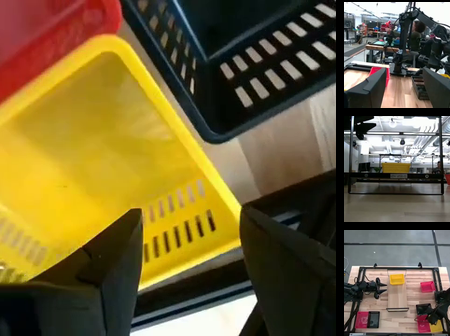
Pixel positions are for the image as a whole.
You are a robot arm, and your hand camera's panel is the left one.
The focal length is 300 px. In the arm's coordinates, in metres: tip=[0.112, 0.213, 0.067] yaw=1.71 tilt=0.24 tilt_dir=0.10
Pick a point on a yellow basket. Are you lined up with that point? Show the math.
Yellow basket: at (63, 182)
Where the gripper would land: (186, 126)
Error right in the picture ≈ -0.076 m
Error up in the picture ≈ -0.037 m
Picture right, in the arm's axes = (cos(yaw), sin(yaw)) = (cos(1.71), sin(1.71)) = (-0.139, 0.990)
Picture up, in the arm's axes = (-sin(yaw), cos(yaw)) = (-0.990, -0.139)
Move = error right × picture right + error up × picture up = -0.076 × (-0.139, 0.990) + (-0.037) × (-0.990, -0.139) = (0.047, -0.070) m
Target = tip + move = (0.112, 0.213) + (0.047, -0.070) = (0.159, 0.143) m
Length of the move = √(0.047² + (-0.070)²) = 0.084 m
Lined up (within 0.02 m)? 0.084 ≥ 0.02, so no
